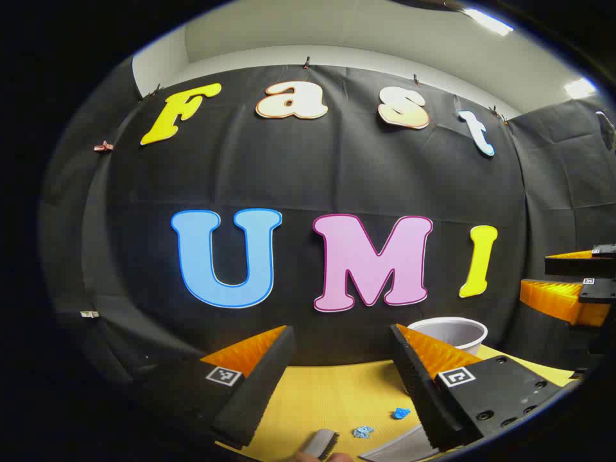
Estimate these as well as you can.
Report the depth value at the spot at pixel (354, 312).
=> ~379 millimetres
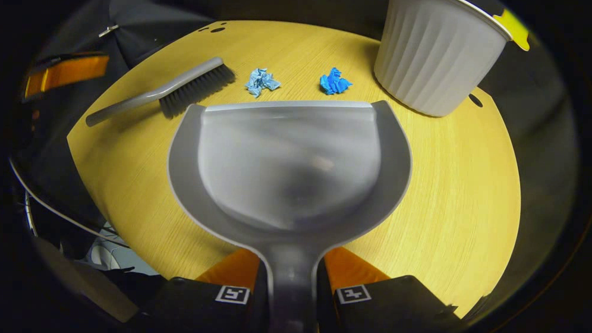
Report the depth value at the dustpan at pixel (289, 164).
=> ~176 millimetres
